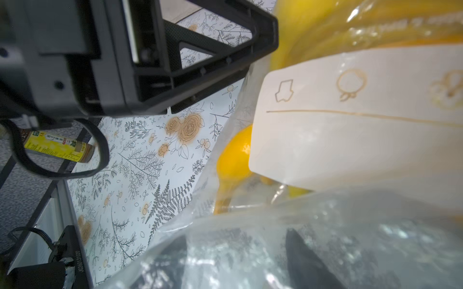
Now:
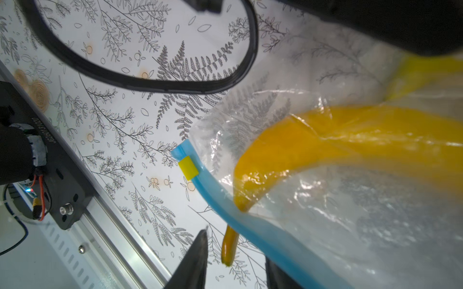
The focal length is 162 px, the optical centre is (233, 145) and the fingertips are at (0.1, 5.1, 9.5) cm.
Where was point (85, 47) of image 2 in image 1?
[118, 193]
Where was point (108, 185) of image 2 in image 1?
out of view
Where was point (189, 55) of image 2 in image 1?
[171, 187]
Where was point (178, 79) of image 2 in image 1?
[164, 205]
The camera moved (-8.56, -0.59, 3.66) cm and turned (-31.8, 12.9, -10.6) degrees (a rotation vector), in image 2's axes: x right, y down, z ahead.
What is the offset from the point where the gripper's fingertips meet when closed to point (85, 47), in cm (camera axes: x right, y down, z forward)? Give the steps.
Match in image 1: (118, 193)
Lens distortion: small
Corrected for the turn = (118, 193) rotated by (31.8, -12.9, 10.6) degrees = (46, 69)
Shift in x = 46 - 85 = -39 px
Pixels from centre = 46 - 233 = -187 px
Depth = (focal length × move right - pixels from centre × move ahead) / shift = (162 × (-8.56) - (-187) × 3.66) / (-39) = (-1386.72 - (-684.42)) / (-39) = -702.3 / (-39) = 18.0 cm
Right of the camera ≈ -16.5 cm
Down from the camera ≈ -10.2 cm
Offset = (right, down, depth) - fingertips = (-16.5, -10.2, 18.0) - (0.1, 5.1, 9.5) = (-16.6, -15.3, 8.5) cm
Between the fingers? no
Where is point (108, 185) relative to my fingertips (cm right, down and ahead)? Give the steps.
Match in image 1: out of view, so can't triangulate
Depth ≈ 18.2 cm
Right of the camera ≈ -14.1 cm
Down from the camera ≈ 4.2 cm
Offset = (right, down, depth) - fingertips = (-14.1, 4.2, 18.2) - (0.1, 5.1, 9.5) = (-14.2, -0.9, 8.7) cm
Between the fingers? no
